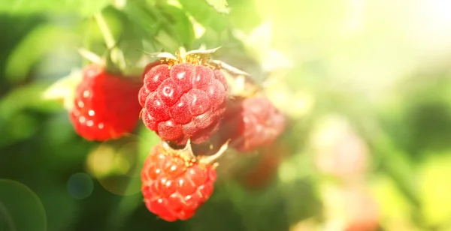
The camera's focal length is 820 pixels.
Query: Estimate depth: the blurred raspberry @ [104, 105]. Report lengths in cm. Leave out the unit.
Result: 21.2
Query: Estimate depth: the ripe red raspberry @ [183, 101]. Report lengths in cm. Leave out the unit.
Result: 17.3
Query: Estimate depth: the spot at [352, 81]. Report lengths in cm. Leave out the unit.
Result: 24.4
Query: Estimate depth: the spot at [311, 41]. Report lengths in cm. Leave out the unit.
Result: 24.0
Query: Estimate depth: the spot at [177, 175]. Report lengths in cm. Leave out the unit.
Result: 18.9
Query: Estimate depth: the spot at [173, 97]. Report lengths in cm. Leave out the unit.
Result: 17.3
